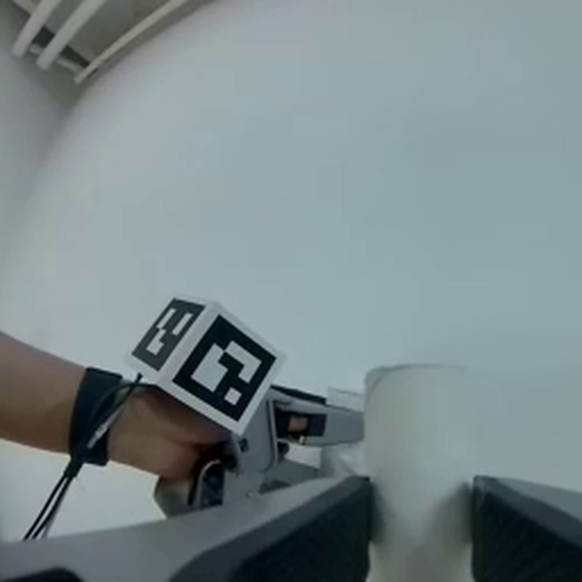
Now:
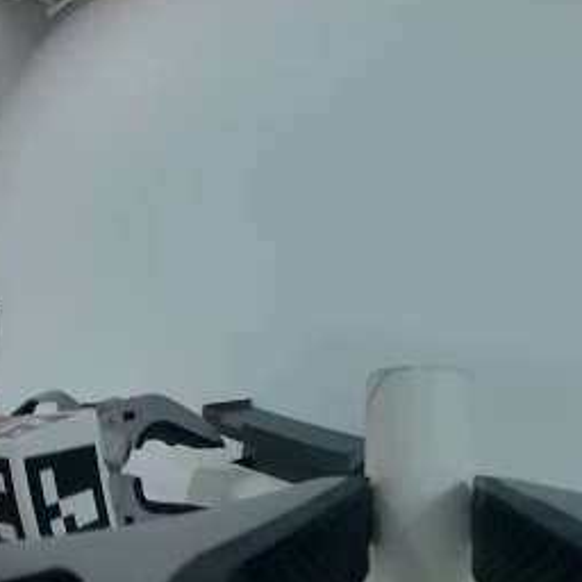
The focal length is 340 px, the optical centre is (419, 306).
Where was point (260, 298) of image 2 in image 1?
[290, 347]
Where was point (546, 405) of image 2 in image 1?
out of view
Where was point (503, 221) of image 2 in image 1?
[530, 250]
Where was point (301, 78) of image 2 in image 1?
[316, 126]
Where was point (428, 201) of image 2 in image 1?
[451, 237]
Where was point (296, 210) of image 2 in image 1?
[321, 257]
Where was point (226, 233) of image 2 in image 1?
[254, 284]
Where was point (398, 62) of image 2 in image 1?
[409, 100]
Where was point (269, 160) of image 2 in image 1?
[291, 209]
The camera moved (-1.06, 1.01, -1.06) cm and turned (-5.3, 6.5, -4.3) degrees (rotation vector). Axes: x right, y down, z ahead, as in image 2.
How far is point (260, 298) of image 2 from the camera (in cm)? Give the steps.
Same point in image 1: (290, 347)
Lens distortion: too large to triangulate
Depth by eye ≈ 41.3 cm
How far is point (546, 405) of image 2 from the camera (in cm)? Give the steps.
Same point in image 1: out of view, so can't triangulate
Depth by eye ≈ 34.1 cm
